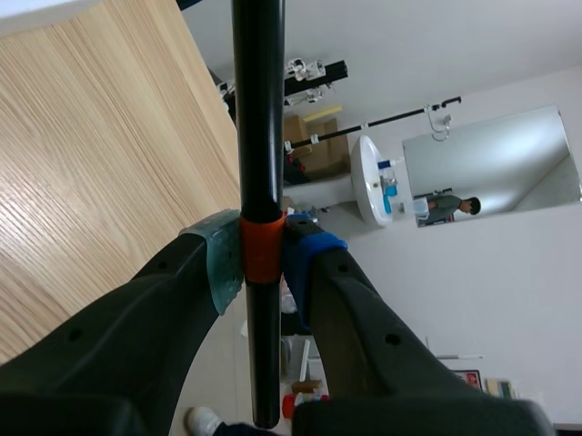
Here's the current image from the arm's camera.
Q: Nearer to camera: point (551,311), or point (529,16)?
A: point (529,16)
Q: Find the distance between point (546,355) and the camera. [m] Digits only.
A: 2.11
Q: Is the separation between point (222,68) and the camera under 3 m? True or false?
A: True.
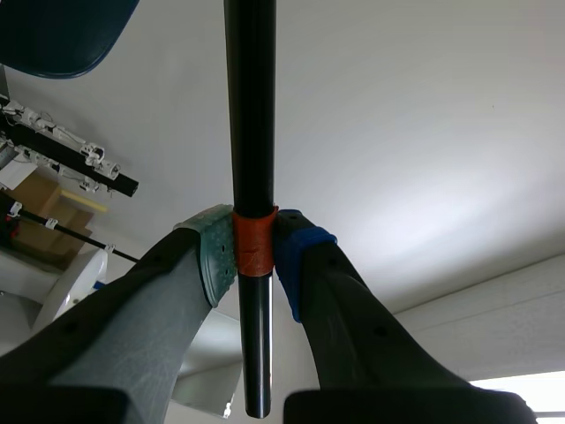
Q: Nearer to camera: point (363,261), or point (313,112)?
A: point (313,112)
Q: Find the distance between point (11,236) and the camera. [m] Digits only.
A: 1.98
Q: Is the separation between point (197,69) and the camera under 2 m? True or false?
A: True.
